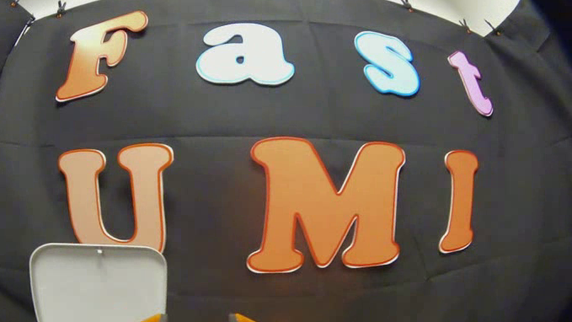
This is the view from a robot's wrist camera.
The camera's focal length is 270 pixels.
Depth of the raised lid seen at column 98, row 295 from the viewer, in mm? About 280mm.
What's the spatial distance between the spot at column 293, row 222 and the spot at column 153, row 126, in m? About 0.426m.
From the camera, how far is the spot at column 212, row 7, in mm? About 710mm.
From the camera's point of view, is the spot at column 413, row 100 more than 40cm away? Yes.
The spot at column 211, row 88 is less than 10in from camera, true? No.
